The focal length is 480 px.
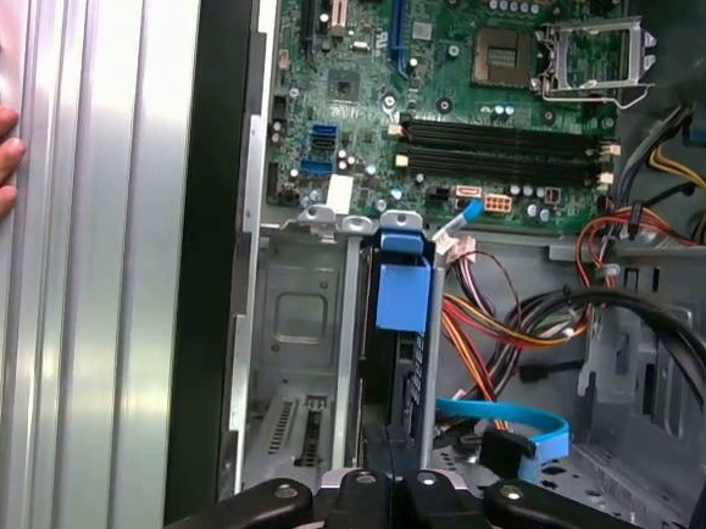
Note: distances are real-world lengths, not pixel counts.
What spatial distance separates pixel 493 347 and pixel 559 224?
9.9cm

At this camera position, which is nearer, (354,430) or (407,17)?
(354,430)

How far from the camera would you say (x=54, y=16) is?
342 mm

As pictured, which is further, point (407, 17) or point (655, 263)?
point (407, 17)

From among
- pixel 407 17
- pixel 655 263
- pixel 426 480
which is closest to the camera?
pixel 426 480

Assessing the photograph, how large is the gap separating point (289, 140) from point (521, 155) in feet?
0.53

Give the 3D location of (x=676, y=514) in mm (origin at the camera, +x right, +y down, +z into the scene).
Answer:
(164, 127, 242)

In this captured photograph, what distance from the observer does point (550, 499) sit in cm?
10.3

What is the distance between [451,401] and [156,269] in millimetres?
230

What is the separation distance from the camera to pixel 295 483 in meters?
0.11

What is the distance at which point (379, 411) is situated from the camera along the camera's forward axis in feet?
0.66

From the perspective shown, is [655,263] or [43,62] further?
[43,62]

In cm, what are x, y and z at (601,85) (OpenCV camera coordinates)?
(16.8, -12.1, 32.0)

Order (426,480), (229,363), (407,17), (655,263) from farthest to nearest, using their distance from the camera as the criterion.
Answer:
(407,17) > (655,263) > (229,363) > (426,480)

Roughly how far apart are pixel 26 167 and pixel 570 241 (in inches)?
15.64

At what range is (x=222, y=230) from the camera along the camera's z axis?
0.582 feet

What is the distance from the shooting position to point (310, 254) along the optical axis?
348mm

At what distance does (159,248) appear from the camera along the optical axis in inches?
13.79

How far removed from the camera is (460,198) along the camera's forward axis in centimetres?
33.2

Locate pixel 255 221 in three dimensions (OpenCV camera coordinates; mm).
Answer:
(-37, -16, 183)

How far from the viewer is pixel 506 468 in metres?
0.15

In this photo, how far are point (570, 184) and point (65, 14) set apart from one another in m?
0.38
